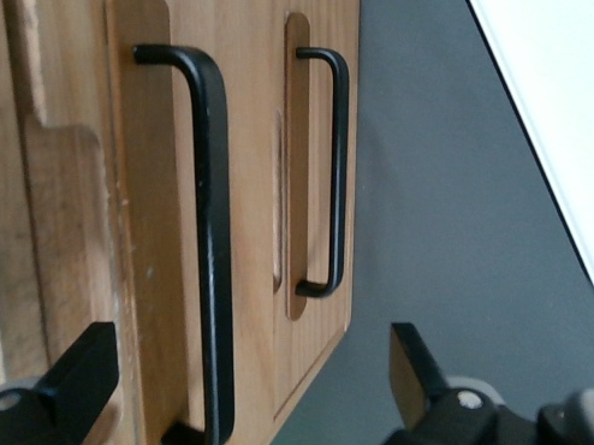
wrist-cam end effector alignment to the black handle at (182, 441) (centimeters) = 3.1 left, then 6.6 down
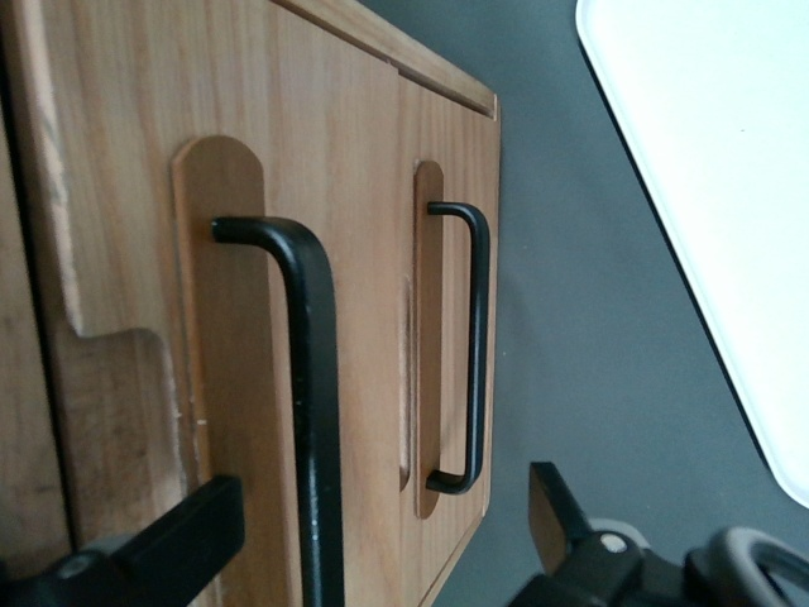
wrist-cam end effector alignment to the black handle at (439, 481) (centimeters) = 2.6 right, then 7.0 down
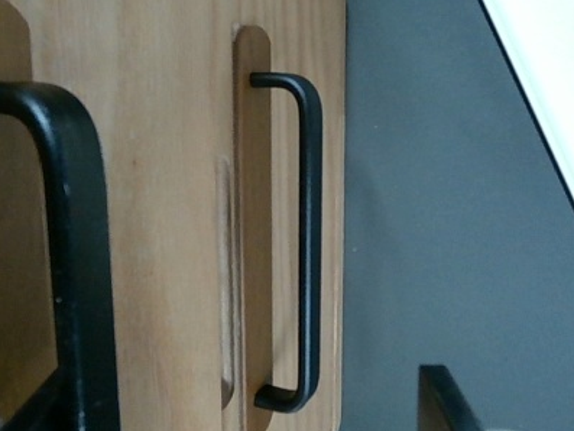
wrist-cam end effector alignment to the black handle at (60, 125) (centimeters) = 3.9 left, then 7.0 up
